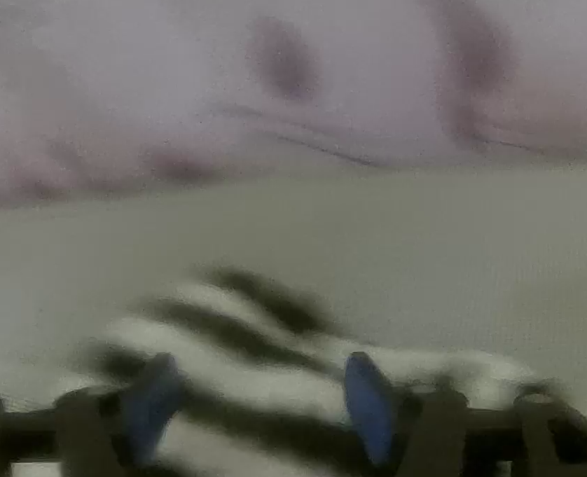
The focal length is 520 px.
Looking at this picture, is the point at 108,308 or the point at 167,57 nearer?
the point at 108,308

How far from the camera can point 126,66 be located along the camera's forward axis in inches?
17.46

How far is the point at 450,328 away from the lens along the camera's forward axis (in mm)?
236

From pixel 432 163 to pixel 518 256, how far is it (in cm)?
13.4

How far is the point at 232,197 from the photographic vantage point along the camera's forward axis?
0.428 metres

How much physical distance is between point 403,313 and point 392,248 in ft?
0.206

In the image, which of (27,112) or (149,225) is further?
(27,112)

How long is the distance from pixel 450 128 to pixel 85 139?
361mm

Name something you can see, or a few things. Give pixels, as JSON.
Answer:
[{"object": "striped garment", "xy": [254, 349]}]

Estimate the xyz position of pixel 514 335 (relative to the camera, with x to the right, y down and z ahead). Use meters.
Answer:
(0.101, 0.044, 0.220)

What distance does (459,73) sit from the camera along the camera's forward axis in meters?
0.350

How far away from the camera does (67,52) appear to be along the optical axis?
43.9cm

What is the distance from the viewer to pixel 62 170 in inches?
21.73

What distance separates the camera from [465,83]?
1.152 ft

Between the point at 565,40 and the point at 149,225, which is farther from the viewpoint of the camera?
the point at 149,225

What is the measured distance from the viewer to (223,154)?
18.77 inches

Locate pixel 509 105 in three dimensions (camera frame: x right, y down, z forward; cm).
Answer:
(15.3, -9.3, 33.8)

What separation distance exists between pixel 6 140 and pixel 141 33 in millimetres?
278
